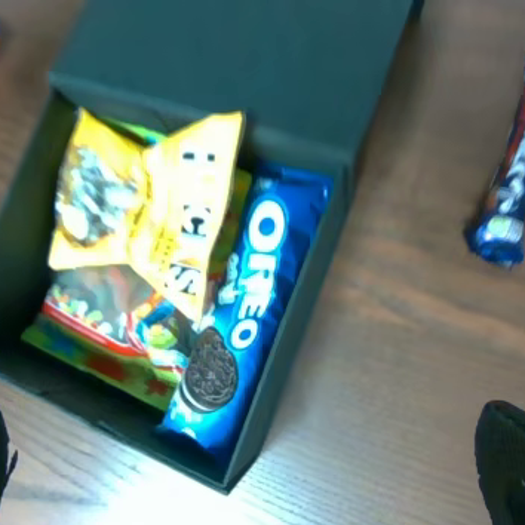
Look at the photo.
Which way should the gripper move sideways to get away from the lid, left or right? left
What should the robot do to move the Oreo pack at (236, 328) to where the lid at (284, 60) is? Give the distances along the camera's left/right, up/down and forward/back. I need it in mm. Count left and up and forward as positive. [-27, 151, 2]
